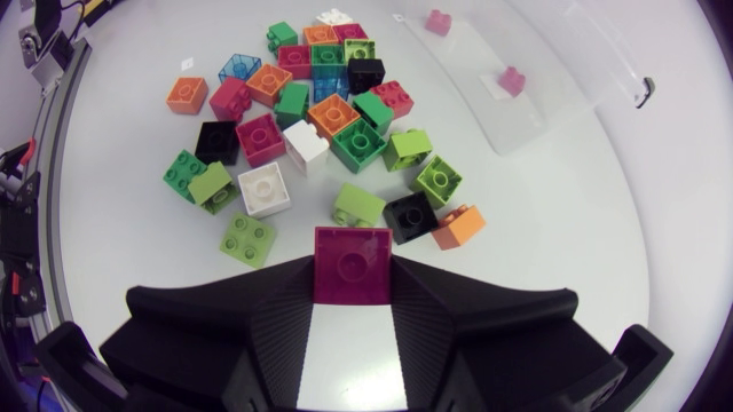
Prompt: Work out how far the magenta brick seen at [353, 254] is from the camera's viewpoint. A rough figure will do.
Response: That's 10 centimetres.

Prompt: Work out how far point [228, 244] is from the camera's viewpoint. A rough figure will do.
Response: That's 16 centimetres.

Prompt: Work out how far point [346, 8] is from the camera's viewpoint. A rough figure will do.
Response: That's 29 centimetres.

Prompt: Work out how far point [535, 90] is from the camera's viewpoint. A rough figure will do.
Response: That's 28 centimetres.

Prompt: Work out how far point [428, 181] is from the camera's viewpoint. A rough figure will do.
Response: That's 21 centimetres.

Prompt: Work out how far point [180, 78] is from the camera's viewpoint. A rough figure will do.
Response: That's 20 centimetres.

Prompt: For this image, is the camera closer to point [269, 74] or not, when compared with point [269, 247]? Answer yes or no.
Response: No

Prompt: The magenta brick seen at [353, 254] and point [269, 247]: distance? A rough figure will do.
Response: Around 10 centimetres, point to point.

